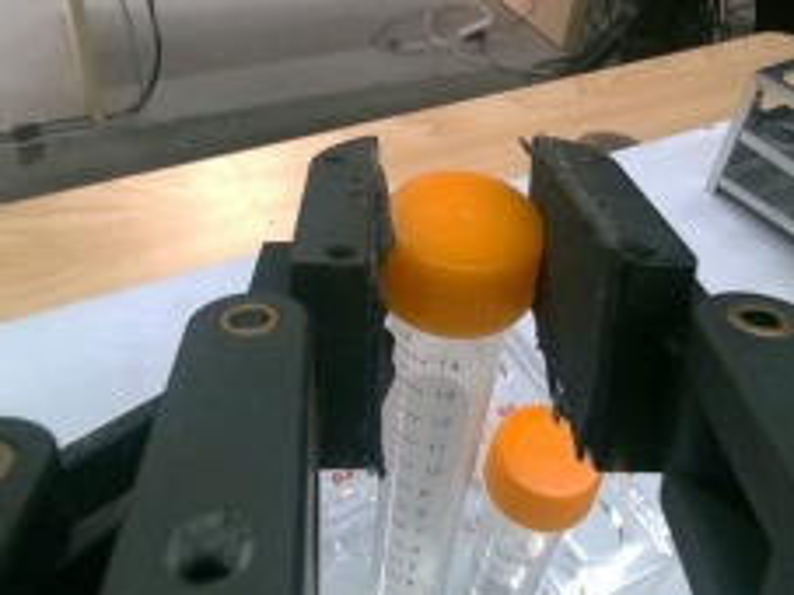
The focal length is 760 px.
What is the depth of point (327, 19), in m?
2.027
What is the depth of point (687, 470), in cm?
7.5
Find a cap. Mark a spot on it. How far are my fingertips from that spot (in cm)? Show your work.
Where the fingertips would meet: at (444, 206), depth ≈ 11.2 cm
Cap: at (540, 481), depth ≈ 13.5 cm
Forward = object depth − fingertip depth = 13.5 − 11.2 = 2.3 cm
Right of the fingertips ≈ 1.9 cm
Down from the fingertips ≈ 4.9 cm
Straight-line distance = √(forward² + right² + down²) = √(2.3² + 1.9² + 4.9²) = 5.7 cm
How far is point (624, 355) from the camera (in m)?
0.080
